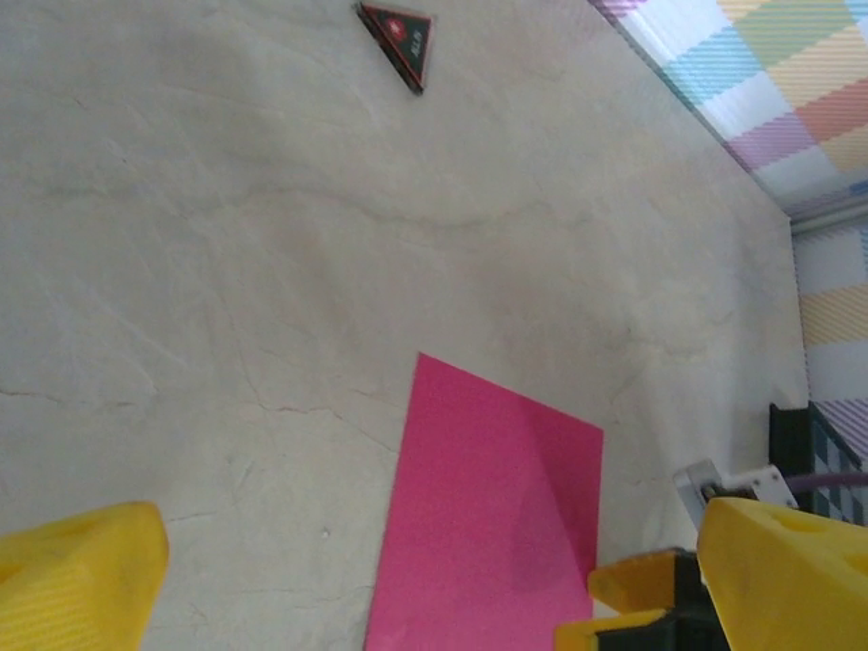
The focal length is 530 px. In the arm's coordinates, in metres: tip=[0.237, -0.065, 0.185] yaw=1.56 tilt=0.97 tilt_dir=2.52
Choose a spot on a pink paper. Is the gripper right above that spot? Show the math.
Pink paper: at (490, 555)
Going straight down, the gripper lands at: (164, 503)
Error right in the picture ≈ 0.190 m
Error up in the picture ≈ -0.035 m
Picture right, in the arm's axes = (cos(yaw), sin(yaw)) = (cos(1.56), sin(1.56)) = (0.011, 1.000)
Picture up, in the arm's axes = (-sin(yaw), cos(yaw)) = (-1.000, 0.011)
Move = error right × picture right + error up × picture up = 0.190 × (0.011, 1.000) + (-0.035) × (-1.000, 0.011) = (0.037, 0.190) m
Target = tip + move = (0.237, -0.065) + (0.037, 0.190) = (0.274, 0.125) m
Length of the move = √(0.037² + 0.190²) = 0.194 m
Lined up (within 0.02 m)? 0.194 ≥ 0.02, so no
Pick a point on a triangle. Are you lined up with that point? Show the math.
Triangle: at (402, 33)
Going straight down, the gripper lands at: (164, 503)
Error right in the picture ≈ 0.104 m
Error up in the picture ≈ 0.292 m
Picture right, in the arm's axes = (cos(yaw), sin(yaw)) = (cos(1.56), sin(1.56)) = (0.011, 1.000)
Picture up, in the arm's axes = (-sin(yaw), cos(yaw)) = (-1.000, 0.011)
Move = error right × picture right + error up × picture up = 0.104 × (0.011, 1.000) + 0.292 × (-1.000, 0.011) = (-0.291, 0.107) m
Target = tip + move = (0.237, -0.065) + (-0.291, 0.107) = (-0.054, 0.042) m
Length of the move = √((-0.291)² + 0.107²) = 0.310 m
Lined up (within 0.02 m)? 0.310 ≥ 0.02, so no
